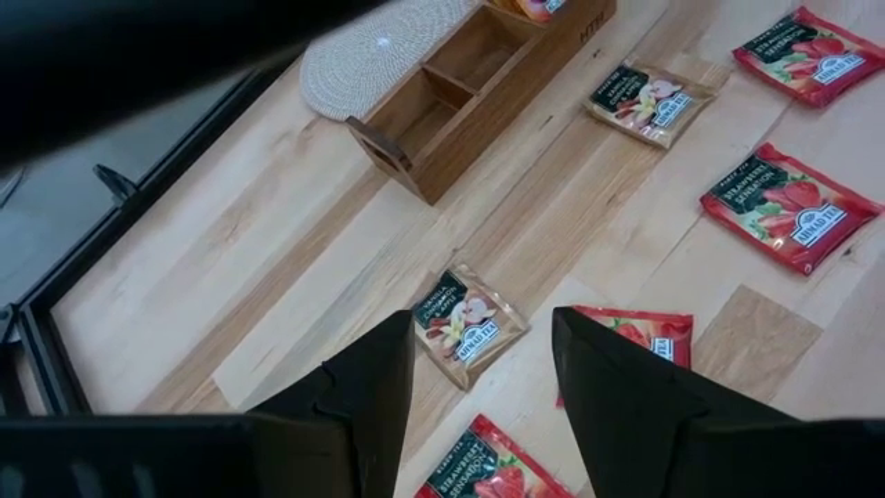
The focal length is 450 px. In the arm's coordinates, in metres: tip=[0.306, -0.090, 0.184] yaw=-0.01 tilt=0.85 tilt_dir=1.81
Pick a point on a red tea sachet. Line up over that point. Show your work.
Red tea sachet: at (776, 201)
Going straight down, the gripper lands at: (551, 421)
Offset right in the picture ≈ 0.157 m
Offset up in the picture ≈ 0.125 m
Picture right, in the arm's axes = (cos(yaw), sin(yaw)) = (cos(-0.01), sin(-0.01)) = (1.000, -0.010)
Picture up, in the arm's axes = (-sin(yaw), cos(yaw)) = (0.010, 1.000)
Move = offset right · picture right + offset up · picture up = 0.157 · (1.000, -0.010) + 0.125 · (0.010, 1.000) = (0.158, 0.123) m
Target = tip + move = (0.306, -0.090) + (0.158, 0.123) = (0.464, 0.033) m
Distance to move = √(0.158² + 0.123²) = 0.200 m
Lined up before moving (within 0.02 m)? 0.200 ≥ 0.02, so no
